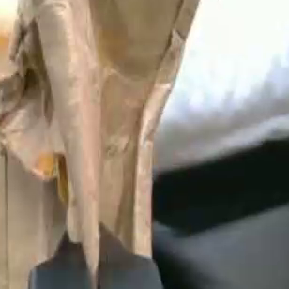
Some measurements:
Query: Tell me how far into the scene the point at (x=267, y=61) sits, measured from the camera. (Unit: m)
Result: 0.846
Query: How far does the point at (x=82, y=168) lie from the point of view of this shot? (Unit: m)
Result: 0.122
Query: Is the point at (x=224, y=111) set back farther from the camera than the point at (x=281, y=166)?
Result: no
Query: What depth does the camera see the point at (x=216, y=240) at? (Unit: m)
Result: 0.891
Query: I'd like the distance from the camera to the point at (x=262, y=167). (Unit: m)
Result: 0.948
